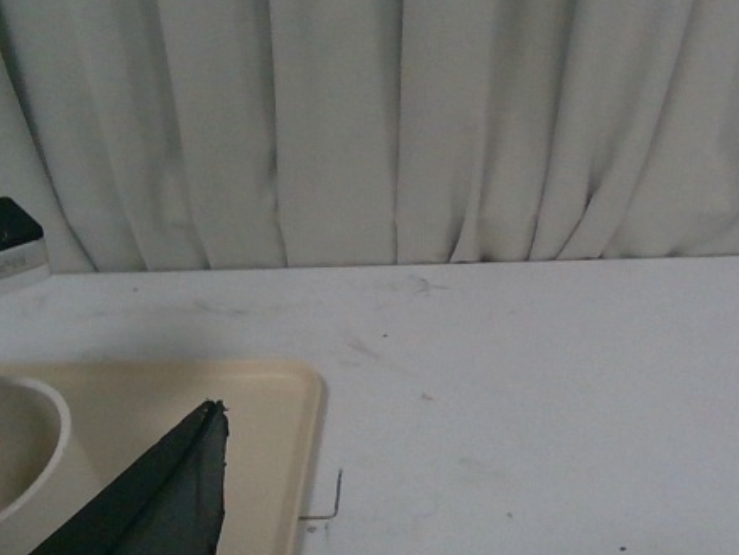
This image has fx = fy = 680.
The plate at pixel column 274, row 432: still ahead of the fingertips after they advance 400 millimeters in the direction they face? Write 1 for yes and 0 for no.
0
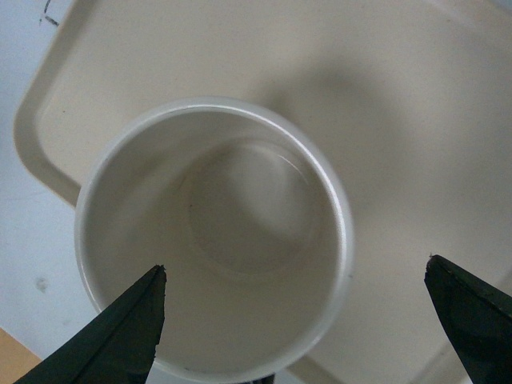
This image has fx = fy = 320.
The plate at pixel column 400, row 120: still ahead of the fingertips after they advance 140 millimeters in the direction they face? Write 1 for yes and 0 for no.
0
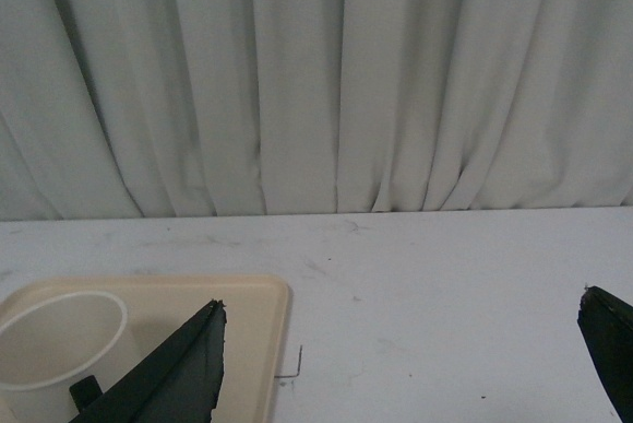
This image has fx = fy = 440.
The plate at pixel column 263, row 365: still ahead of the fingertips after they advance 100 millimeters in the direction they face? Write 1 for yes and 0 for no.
1
